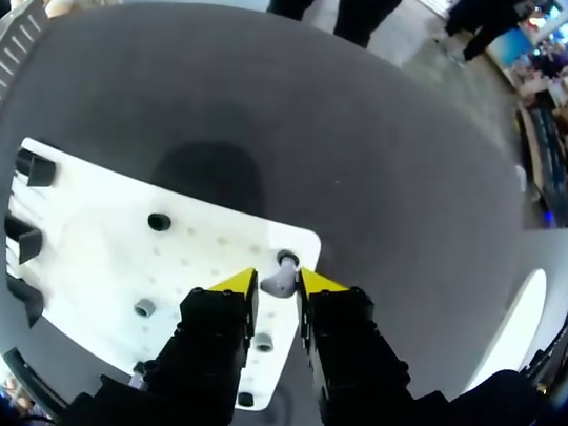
The z-distance from the camera to the spot at pixel 239,74 is 5.3 inches.
The spot at pixel 351,173 lies at a distance from the spot at pixel 128,211 of about 6.0 inches.
The camera sees the spot at pixel 351,173 at a depth of 5.8 inches.
distance from the spot at pixel 290,321 to the spot at pixel 214,183 is roughly 3.9 inches
